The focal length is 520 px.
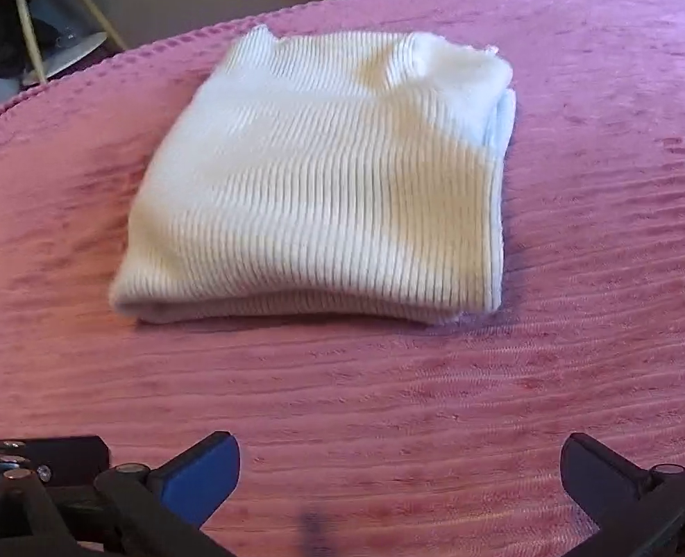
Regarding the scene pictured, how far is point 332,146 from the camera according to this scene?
9.64 inches

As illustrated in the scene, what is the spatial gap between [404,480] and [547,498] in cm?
5.2

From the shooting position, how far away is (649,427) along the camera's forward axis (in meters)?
0.163

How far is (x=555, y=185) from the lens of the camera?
0.260 m

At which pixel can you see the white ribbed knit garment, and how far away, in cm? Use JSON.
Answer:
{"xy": [323, 180], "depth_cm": 23.2}

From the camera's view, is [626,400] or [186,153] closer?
[626,400]

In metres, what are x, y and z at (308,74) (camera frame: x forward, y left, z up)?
(0.341, 0.026, 0.142)

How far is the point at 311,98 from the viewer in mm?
296

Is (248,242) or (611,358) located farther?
(248,242)

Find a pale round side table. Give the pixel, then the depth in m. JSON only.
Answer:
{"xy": [29, 33], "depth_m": 1.449}

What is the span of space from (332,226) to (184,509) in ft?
0.471

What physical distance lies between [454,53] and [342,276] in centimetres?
20.1

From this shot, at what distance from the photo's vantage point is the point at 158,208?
242 mm

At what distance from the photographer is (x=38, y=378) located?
0.254 metres

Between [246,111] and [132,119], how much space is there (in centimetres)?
20.2

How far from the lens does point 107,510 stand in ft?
0.251

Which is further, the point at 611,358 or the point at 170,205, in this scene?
the point at 170,205

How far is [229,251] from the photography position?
8.58 inches

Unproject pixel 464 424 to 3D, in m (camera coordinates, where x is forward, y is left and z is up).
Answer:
(0.185, -0.045, -0.055)
